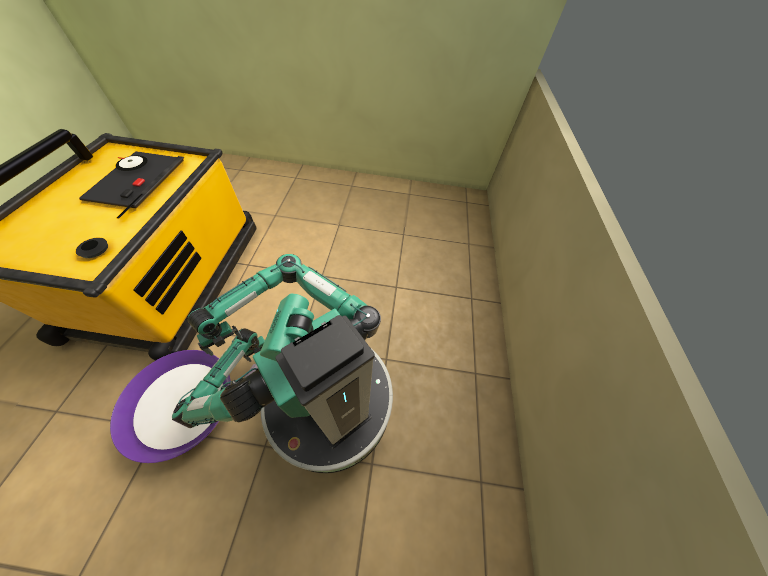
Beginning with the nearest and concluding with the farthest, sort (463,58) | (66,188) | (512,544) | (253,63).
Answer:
(512,544), (66,188), (463,58), (253,63)

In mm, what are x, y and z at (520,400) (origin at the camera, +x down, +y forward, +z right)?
(587, 1467, 713)

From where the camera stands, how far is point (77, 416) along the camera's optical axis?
4.477 ft

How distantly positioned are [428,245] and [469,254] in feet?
1.05

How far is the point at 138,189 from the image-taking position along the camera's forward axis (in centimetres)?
140.3

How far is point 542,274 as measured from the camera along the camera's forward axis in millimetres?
1437

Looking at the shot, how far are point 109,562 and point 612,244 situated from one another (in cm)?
224.4

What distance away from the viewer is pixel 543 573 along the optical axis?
3.605 ft

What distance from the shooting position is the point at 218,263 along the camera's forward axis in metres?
1.78

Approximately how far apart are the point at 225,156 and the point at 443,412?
2891mm

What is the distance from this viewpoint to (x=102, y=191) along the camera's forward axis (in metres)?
1.38

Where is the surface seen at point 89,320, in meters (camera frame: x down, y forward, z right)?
(0.155, 1.337, -1.402)

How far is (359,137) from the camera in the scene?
2.39 meters

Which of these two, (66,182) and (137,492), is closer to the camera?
(137,492)

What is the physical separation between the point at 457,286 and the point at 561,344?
845 mm

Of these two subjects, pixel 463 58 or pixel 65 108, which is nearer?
pixel 463 58

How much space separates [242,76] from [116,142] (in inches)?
40.65

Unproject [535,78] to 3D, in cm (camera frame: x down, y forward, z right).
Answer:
(-141.9, 190.2, 102.6)

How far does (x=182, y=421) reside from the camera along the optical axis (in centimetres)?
109.4

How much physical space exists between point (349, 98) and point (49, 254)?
199.9 cm

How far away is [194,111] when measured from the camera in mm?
2406

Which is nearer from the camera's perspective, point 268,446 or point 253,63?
point 268,446

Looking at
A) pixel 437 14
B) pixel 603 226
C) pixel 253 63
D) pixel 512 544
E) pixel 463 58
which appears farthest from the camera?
pixel 253 63
